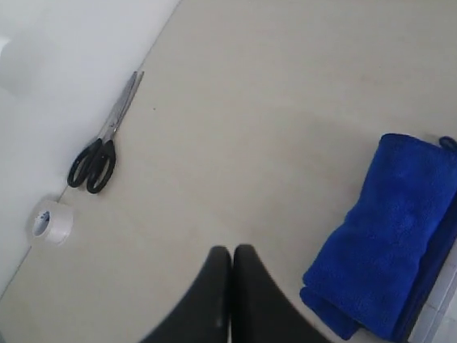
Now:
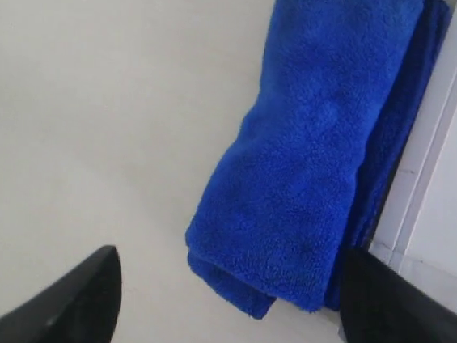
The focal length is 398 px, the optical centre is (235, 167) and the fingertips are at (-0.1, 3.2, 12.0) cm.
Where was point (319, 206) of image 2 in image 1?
[396, 274]
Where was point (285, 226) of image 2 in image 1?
[372, 282]
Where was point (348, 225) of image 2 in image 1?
[411, 289]
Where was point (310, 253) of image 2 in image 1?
[387, 301]
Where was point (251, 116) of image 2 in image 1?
[353, 211]
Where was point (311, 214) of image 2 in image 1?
[390, 278]
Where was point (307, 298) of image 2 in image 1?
[382, 330]
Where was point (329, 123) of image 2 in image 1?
[408, 226]
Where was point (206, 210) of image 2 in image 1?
[321, 263]
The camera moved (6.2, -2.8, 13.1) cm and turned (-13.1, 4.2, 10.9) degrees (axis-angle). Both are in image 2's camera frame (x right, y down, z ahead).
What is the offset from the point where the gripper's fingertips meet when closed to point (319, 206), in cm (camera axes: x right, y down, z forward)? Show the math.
Match in image 1: (396, 274)
Lens distortion: small
With the camera's turn undone = (396, 274) rotated by (13.1, -4.2, -10.9) degrees = (367, 152)
Disparity in y = 152 - 206 = -54 px
Pixels from centre = 152 - 167 = -15 px
Depth = (focal length * move down - pixels from centre * move ahead) / disparity = (398 * (-2.8) - (-15) * 13.1) / (-54) = (-1114.4 - (-196.5)) / (-54) = -917.9 / (-54) = 17.0 cm
Right of the camera = (x - centre x) * depth / focal length = (319 - 235) * 17.0 / 398 = 3.6 cm
Down from the camera = (y - centre y) * depth / focal length = (206 - 167) * 17.0 / 398 = 1.7 cm
From the fingertips = (right, down, depth) - fingertips = (3.6, 1.7, 17.0) - (-0.1, 3.2, 12.0) = (3.7, -1.5, 5.0) cm
Would the fingertips close on that exact spot? no
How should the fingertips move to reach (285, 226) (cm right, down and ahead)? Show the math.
Match in image 1: (372, 282)
Lens distortion: small
With the camera's turn undone = (372, 282) rotated by (13.1, -4.2, -10.9) degrees = (346, 164)
Disparity in y = 164 - 226 = -62 px
Pixels from centre = 164 - 167 = -3 px
Depth = (focal length * move down - pixels from centre * move ahead) / disparity = (398 * (-2.8) - (-3) * 13.1) / (-62) = (-1114.4 - (-39.3)) / (-62) = -1075.1 / (-62) = 17.3 cm
Right of the camera = (x - centre x) * depth / focal length = (285 - 235) * 17.3 / 398 = 2.2 cm
Down from the camera = (y - centre y) * depth / focal length = (226 - 167) * 17.3 / 398 = 2.6 cm
From the fingertips = (right, down, depth) - fingertips = (2.2, 2.6, 17.3) - (-0.1, 3.2, 12.0) = (2.3, -0.6, 5.3) cm
Would the fingertips close on that exact spot? no
